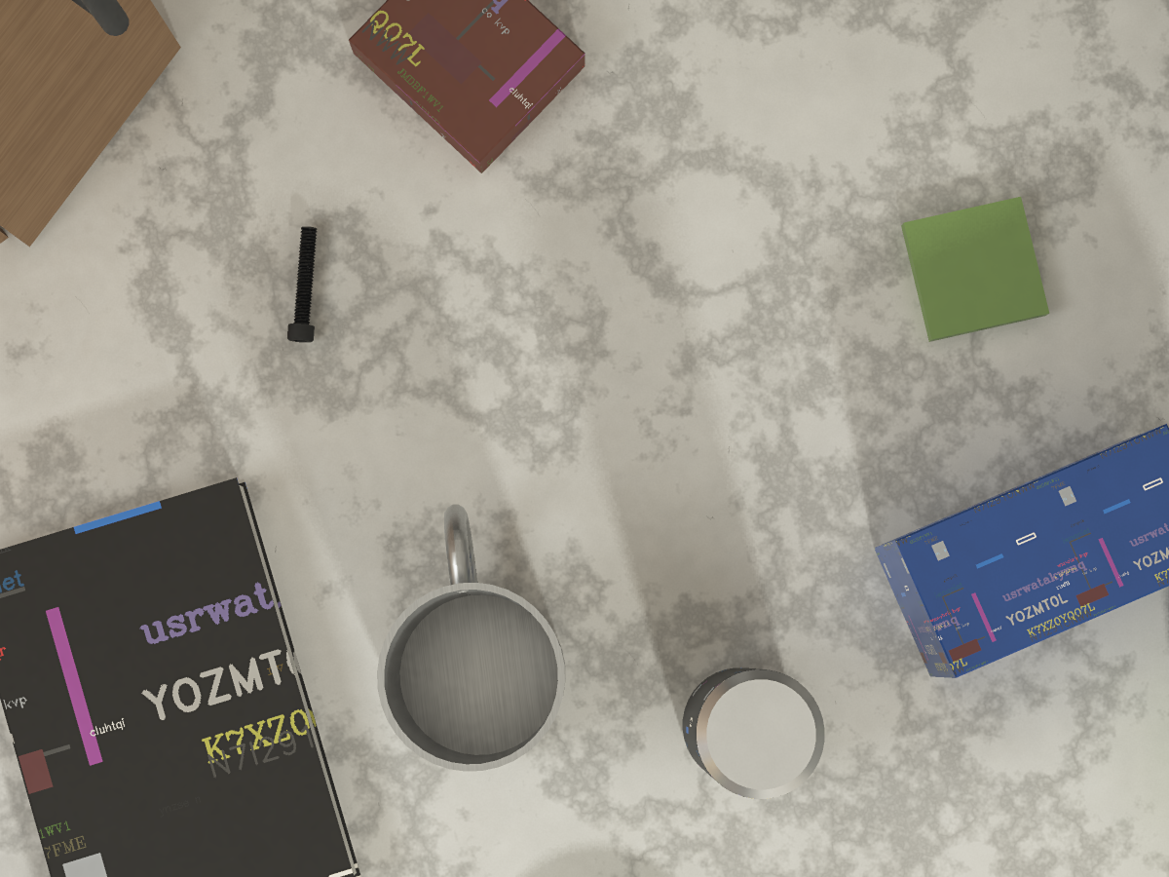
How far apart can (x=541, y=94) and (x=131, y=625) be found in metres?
0.308

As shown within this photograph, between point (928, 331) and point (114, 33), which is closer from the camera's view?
point (114, 33)

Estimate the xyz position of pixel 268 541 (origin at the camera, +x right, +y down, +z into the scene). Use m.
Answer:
(-0.148, 0.048, 1.131)

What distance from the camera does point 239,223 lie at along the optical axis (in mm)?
1144

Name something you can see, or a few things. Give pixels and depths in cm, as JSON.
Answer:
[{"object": "tile", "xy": [975, 269], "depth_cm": 113.5}]

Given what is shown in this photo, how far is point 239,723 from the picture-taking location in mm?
1094

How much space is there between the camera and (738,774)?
3.245 feet

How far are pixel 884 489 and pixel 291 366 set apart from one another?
0.933 ft

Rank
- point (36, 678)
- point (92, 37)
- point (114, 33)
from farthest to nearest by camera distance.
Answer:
point (36, 678) > point (92, 37) > point (114, 33)

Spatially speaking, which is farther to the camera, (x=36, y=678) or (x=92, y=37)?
(x=36, y=678)

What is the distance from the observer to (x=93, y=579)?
1100mm

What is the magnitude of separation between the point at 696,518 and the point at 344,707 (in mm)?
186

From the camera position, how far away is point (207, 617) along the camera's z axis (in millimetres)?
1098

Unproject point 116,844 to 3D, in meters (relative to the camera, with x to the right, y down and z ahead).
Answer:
(-0.211, 0.183, 1.089)

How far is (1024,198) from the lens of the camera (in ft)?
3.762

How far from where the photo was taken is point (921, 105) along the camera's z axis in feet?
3.775

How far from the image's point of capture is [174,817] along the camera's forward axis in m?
1.090

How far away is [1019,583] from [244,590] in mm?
348
